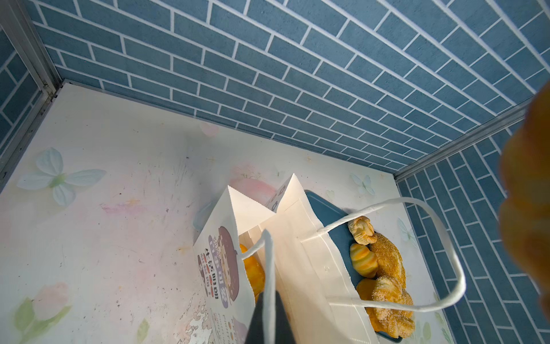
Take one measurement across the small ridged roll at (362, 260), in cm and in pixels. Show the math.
Physical size: about 6.6 cm
Edge pixels: (352, 263), (375, 257)
Size in pixels = sqrt((375 - 352)^2 + (263 - 257)^2) = 24 px
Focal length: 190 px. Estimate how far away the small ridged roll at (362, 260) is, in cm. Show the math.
Distance = focal length * physical size / size in pixels = 190 * 6.6 / 24 = 52.2 cm
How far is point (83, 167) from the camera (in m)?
0.371
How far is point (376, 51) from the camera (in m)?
0.433
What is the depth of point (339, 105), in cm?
55.2
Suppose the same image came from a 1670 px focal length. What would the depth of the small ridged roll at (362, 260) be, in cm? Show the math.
Distance = focal length * physical size / size in pixels = 1670 * 6.6 / 24 = 459.2 cm
